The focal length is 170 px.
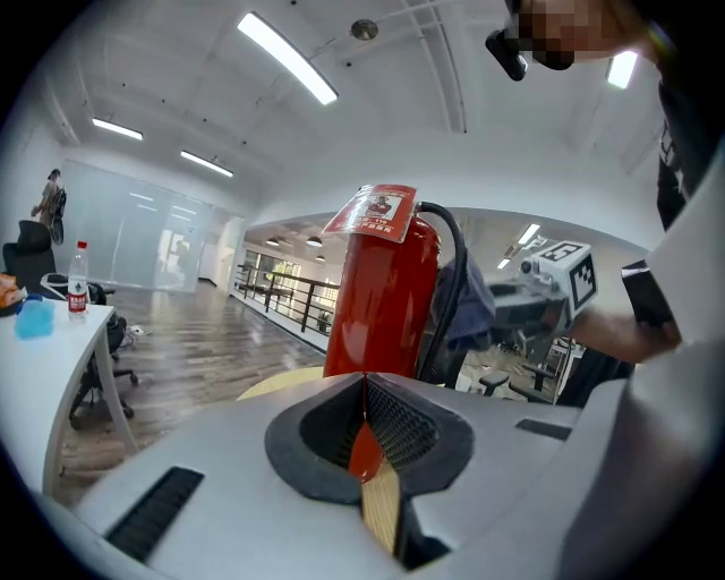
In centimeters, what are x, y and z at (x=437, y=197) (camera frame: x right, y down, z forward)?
(91.5, -113.7, 187.4)

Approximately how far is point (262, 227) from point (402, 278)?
5.13 metres

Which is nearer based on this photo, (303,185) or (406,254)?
(406,254)

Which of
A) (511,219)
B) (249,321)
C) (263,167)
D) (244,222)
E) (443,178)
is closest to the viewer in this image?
(511,219)

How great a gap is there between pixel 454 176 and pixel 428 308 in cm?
239.2

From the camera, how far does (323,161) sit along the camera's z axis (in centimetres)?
302.3

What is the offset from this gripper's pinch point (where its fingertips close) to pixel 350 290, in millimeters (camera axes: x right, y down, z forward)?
(-24, -52, 90)

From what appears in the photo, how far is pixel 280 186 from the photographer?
3.79 metres

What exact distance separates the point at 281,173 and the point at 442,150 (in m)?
4.08

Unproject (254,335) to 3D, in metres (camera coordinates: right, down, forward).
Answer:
(-1.681, 0.718, 2.315)

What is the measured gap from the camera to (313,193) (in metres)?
3.04

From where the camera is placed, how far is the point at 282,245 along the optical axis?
4911mm

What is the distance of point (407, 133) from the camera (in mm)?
2126

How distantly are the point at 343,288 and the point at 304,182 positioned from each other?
402.8 centimetres

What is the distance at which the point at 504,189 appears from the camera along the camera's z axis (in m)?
1.48

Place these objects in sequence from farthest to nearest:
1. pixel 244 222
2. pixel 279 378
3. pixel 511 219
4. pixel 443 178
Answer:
pixel 244 222
pixel 443 178
pixel 511 219
pixel 279 378

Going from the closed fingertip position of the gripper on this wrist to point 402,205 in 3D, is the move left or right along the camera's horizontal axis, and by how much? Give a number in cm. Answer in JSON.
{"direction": "right", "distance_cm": 3.9}

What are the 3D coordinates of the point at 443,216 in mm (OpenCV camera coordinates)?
(107, -97, 207)

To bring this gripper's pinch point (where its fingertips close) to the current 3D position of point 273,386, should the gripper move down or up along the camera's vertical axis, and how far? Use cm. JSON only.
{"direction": "down", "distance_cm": 20.8}

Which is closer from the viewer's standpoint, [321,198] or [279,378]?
[279,378]

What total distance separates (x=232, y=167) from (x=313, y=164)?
8.599 ft

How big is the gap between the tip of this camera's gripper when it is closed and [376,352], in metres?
0.08

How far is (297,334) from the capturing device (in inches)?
106.06

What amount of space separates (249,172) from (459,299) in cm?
592.4

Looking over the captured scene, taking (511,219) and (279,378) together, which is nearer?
(279,378)

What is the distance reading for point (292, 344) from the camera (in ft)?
7.90

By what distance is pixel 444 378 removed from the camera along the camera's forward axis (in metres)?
0.63
